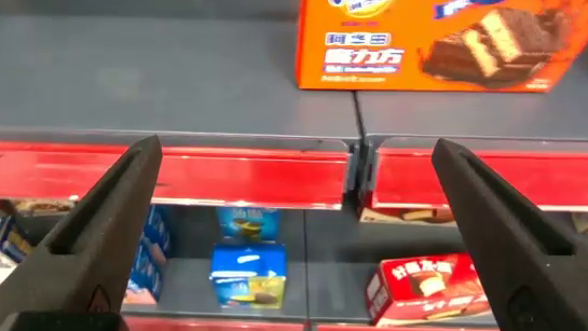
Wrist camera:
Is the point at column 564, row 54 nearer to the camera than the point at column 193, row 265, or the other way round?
The point at column 564, row 54.

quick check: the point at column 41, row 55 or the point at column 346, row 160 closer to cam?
The point at column 346, row 160.

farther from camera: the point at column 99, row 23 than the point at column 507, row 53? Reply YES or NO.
YES.

